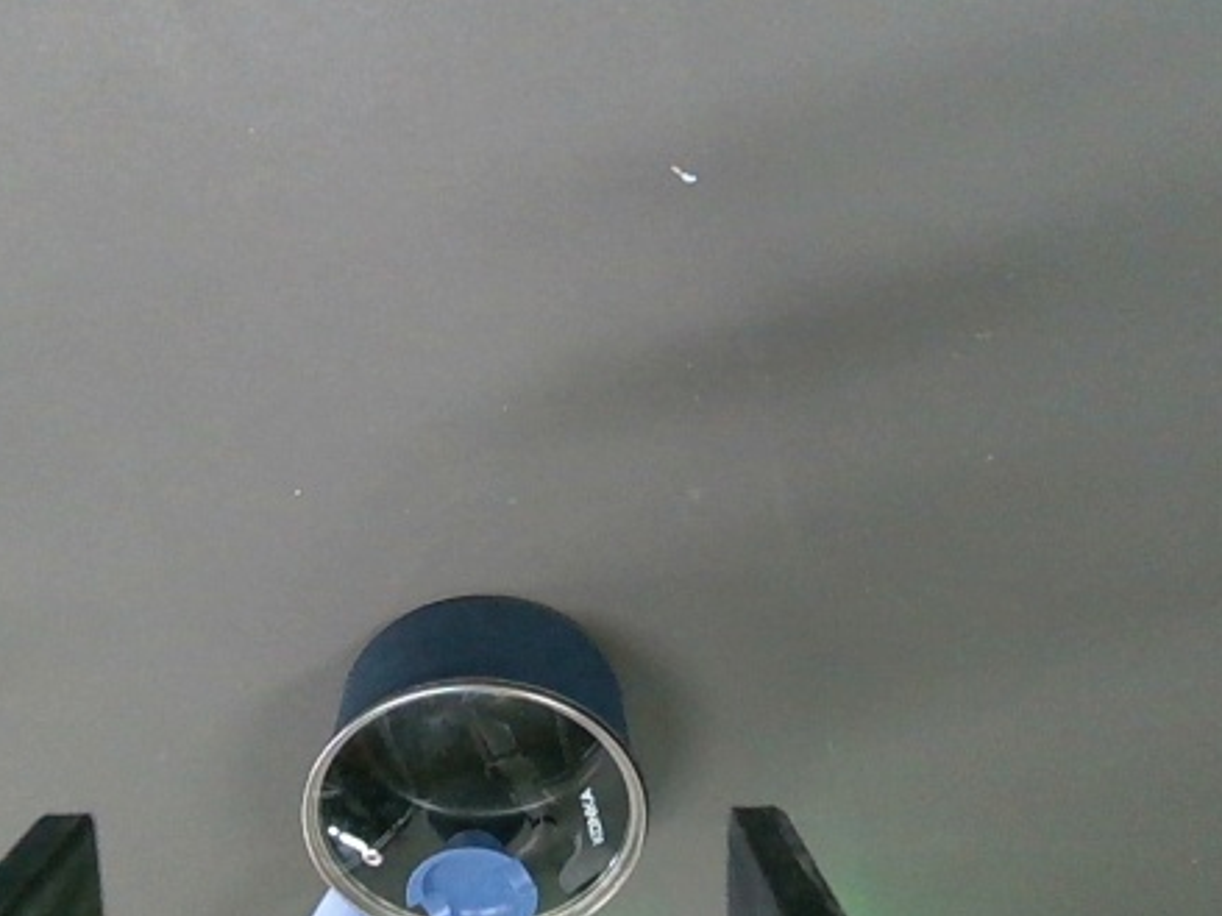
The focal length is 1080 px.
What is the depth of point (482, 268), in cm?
50.4
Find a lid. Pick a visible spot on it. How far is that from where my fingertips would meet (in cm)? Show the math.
Where the fingertips would meet: at (417, 878), depth ≈ 16.4 cm
Lid: at (471, 808), depth ≈ 54.1 cm
Ahead = object depth - fingertip depth = 54.1 - 16.4 = 37.7 cm
Right of the fingertips ≈ 0.4 cm
Down from the fingertips ≈ 10.7 cm
Distance = √(ahead² + right² + down²) = √(37.7² + 0.4² + 10.7²) = 39.2 cm
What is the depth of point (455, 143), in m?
0.480
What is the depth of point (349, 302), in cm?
51.2
